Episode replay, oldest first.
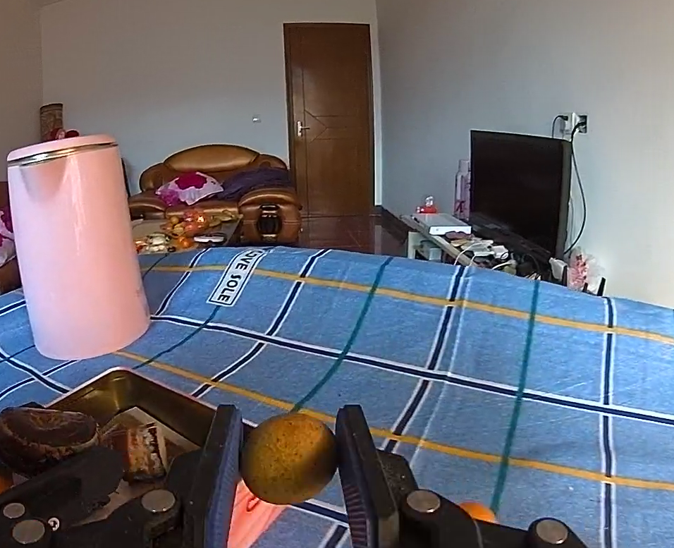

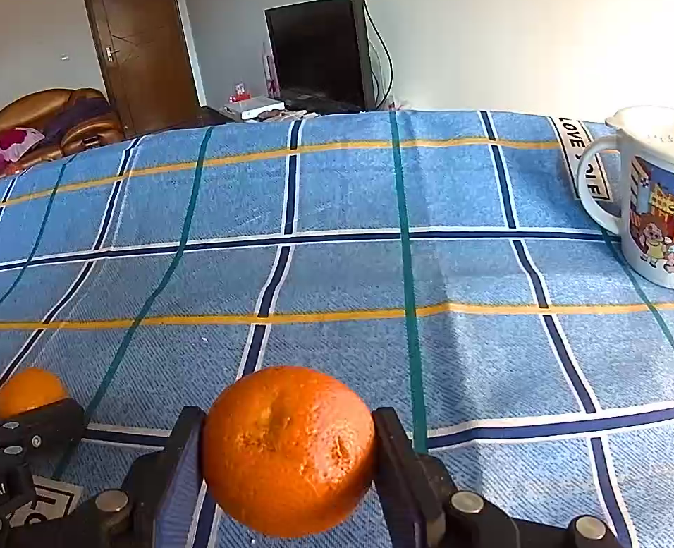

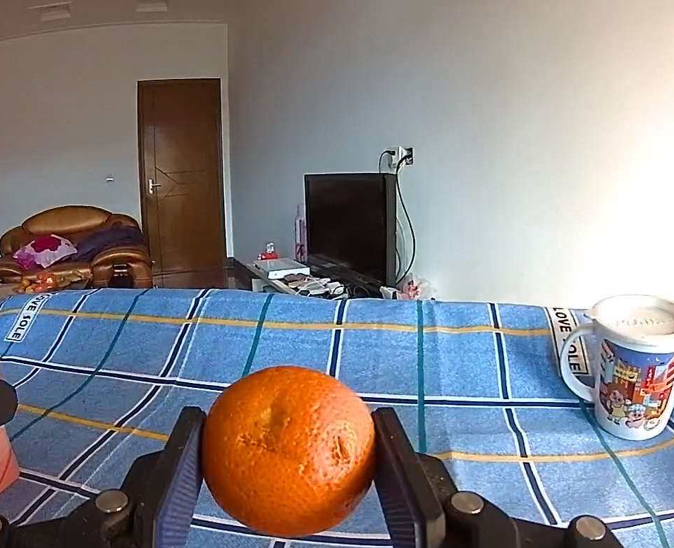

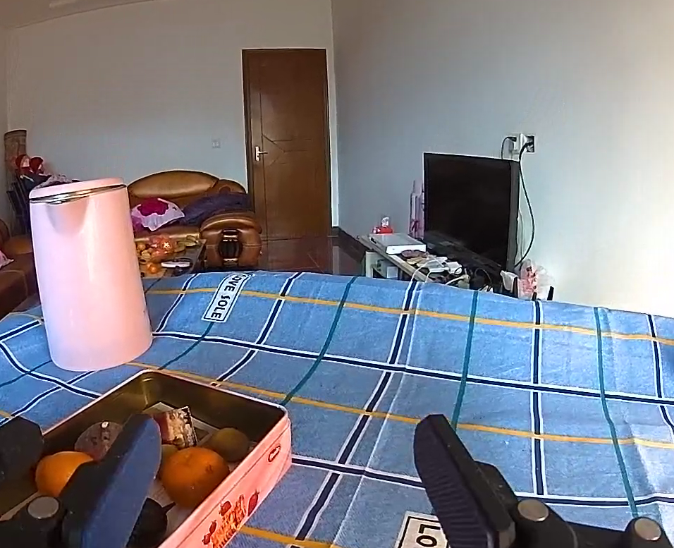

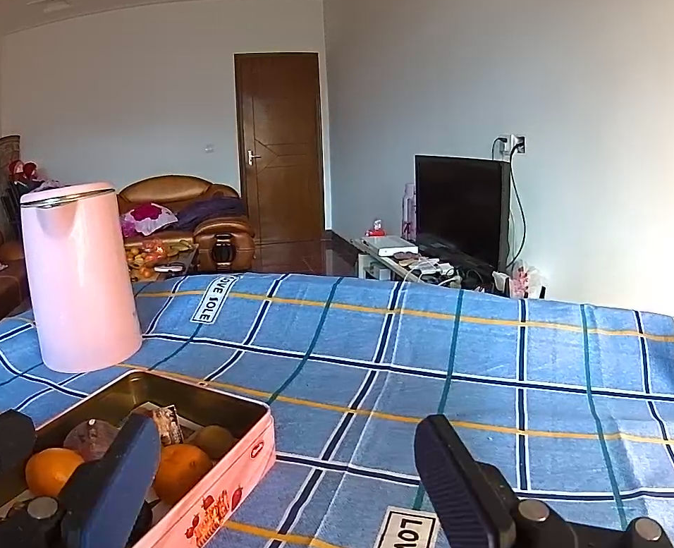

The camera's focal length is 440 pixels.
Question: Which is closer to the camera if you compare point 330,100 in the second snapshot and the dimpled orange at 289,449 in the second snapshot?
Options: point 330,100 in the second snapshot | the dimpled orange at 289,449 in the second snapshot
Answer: the dimpled orange at 289,449 in the second snapshot

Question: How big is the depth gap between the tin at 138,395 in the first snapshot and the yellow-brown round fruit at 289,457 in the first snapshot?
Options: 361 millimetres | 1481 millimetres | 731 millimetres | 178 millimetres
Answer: 178 millimetres

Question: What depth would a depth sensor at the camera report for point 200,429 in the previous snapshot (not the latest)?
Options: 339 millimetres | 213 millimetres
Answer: 339 millimetres

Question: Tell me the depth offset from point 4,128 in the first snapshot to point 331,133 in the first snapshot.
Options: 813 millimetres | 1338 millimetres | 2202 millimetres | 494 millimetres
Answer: 1338 millimetres

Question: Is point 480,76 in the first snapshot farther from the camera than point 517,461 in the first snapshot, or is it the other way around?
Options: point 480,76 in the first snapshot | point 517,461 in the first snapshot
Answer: point 480,76 in the first snapshot

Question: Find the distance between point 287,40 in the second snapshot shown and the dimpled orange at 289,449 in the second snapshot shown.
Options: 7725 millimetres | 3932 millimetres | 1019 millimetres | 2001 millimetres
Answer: 2001 millimetres

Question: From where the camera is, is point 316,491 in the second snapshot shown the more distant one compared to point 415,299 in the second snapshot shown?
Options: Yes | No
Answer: No

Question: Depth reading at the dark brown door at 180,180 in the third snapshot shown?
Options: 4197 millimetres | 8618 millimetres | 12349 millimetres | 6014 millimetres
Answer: 4197 millimetres

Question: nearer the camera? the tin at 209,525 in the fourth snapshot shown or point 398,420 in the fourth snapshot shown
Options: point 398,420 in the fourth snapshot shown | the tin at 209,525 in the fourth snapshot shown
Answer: the tin at 209,525 in the fourth snapshot shown

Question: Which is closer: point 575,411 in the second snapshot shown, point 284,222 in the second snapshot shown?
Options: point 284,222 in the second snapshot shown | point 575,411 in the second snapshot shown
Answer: point 575,411 in the second snapshot shown

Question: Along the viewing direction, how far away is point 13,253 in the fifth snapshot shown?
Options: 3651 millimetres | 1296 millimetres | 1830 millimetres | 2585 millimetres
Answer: 2585 millimetres

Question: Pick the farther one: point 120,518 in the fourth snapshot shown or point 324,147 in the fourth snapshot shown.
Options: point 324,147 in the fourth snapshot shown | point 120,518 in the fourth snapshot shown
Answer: point 324,147 in the fourth snapshot shown

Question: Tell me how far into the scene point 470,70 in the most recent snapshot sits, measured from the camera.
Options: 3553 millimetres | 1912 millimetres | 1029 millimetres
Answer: 1912 millimetres

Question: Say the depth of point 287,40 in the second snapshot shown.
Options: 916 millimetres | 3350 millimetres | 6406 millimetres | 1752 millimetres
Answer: 1752 millimetres

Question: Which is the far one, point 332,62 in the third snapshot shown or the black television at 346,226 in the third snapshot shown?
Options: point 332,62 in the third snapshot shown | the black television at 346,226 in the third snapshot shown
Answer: point 332,62 in the third snapshot shown

